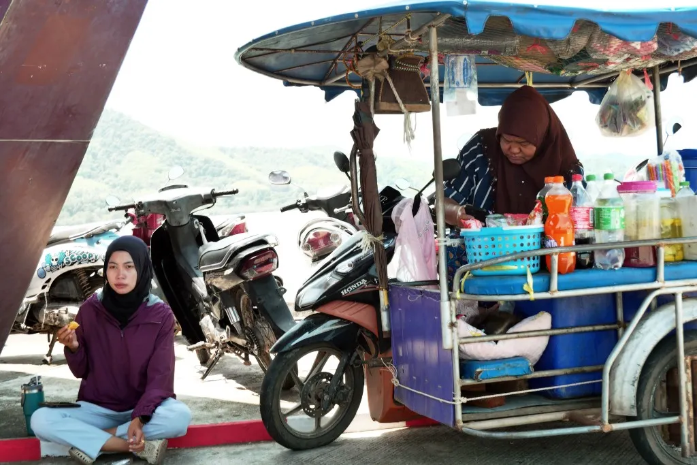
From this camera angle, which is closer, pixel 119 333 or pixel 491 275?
pixel 491 275

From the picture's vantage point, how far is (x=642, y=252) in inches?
126

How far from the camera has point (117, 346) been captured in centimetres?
363

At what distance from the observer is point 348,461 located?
3.46 m

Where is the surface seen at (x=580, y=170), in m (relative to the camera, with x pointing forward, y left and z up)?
(3.85, -1.21, 0.32)

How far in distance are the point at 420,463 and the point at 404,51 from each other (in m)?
1.96

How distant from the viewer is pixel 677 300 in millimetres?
3125

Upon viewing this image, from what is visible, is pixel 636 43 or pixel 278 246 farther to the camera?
pixel 278 246

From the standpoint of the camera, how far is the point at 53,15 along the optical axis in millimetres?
4336

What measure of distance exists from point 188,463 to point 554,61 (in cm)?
269

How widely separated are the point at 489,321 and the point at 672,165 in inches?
50.9

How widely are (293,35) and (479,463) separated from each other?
2.15 m

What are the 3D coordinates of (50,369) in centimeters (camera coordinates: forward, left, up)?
(592, 239, -110)

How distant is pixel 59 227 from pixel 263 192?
23904 mm

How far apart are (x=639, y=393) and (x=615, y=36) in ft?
4.95

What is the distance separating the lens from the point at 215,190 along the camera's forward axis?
17.8ft

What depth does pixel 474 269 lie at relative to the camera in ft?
10.1

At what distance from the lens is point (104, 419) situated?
11.9ft

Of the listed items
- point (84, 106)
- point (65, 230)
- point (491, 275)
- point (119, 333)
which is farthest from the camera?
point (65, 230)

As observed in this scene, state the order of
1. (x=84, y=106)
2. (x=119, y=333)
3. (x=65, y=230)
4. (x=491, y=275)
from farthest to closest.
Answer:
(x=65, y=230) > (x=84, y=106) > (x=119, y=333) > (x=491, y=275)

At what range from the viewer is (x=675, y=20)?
117 inches

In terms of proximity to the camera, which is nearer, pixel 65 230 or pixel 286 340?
pixel 286 340

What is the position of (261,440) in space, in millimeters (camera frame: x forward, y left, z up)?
(3893, 458, -1099)
